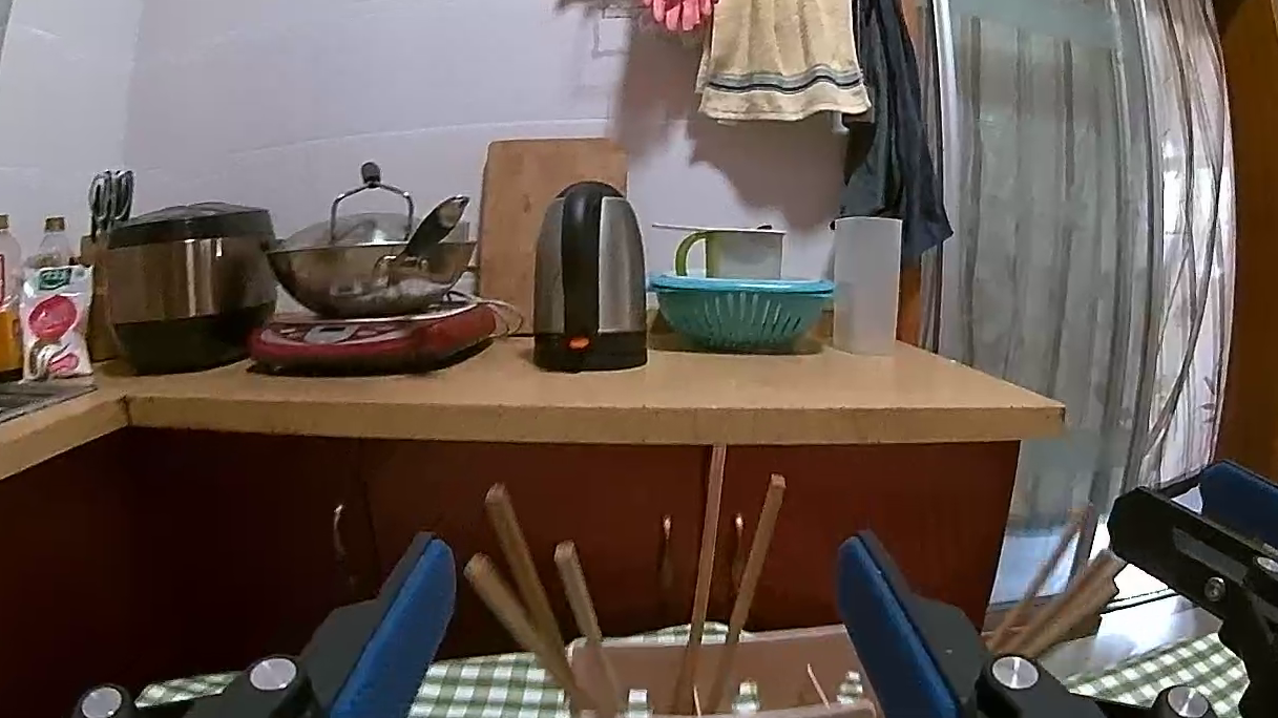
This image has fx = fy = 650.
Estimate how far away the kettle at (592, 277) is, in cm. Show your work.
Real span ≈ 14.4 cm
Endpoints: (533, 277), (646, 277)
Apparent span = 646 - 533 = 113 px
Distance = focal length × real span / apparent span = 650 × 14.4 / 113 = 82.8 cm
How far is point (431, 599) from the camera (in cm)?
11.1
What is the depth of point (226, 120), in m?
1.100
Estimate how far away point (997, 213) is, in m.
1.415
